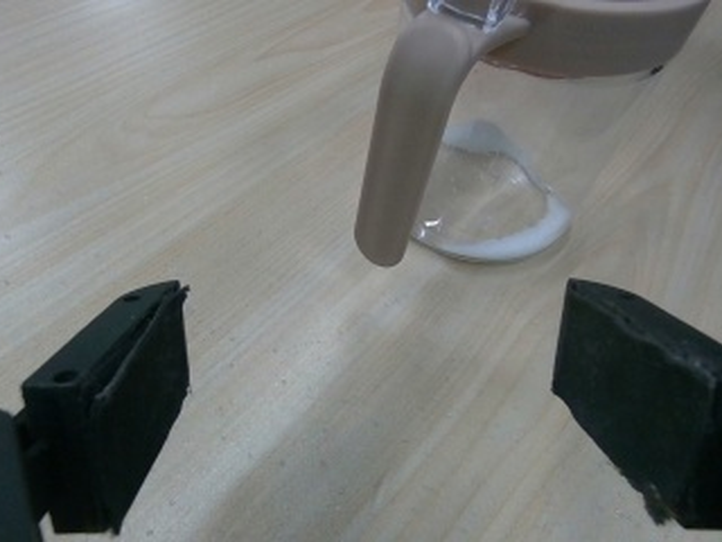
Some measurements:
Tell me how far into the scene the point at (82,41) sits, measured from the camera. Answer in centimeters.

25.3 centimeters

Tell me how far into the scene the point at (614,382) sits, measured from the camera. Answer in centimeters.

7.4 centimeters

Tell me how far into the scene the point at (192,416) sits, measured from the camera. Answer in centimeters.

13.9 centimeters

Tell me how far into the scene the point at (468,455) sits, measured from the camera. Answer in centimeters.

14.1 centimeters

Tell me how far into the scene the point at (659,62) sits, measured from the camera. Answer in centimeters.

12.6 centimeters

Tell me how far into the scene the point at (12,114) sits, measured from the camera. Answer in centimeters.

21.2 centimeters

